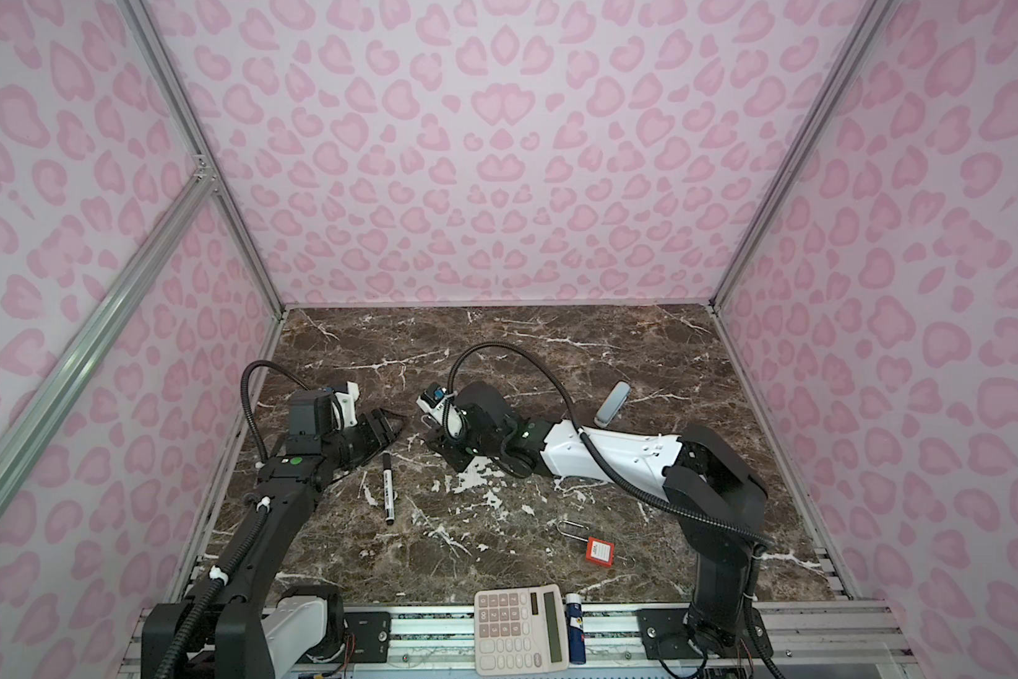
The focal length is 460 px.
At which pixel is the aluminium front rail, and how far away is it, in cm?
(428, 639), 76.1 cm
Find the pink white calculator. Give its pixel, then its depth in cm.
(516, 632), 73.7 cm
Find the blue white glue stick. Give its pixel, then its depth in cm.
(576, 638), 72.4 cm
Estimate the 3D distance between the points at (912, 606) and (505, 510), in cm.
65.9
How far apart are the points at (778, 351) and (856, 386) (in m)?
0.211
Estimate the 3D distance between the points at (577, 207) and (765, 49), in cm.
42.5
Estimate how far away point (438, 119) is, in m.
0.915
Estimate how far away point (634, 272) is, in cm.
120.4
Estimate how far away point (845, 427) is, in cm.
87.1
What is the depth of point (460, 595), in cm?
79.1
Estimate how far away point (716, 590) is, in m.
0.586
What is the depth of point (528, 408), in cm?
102.5
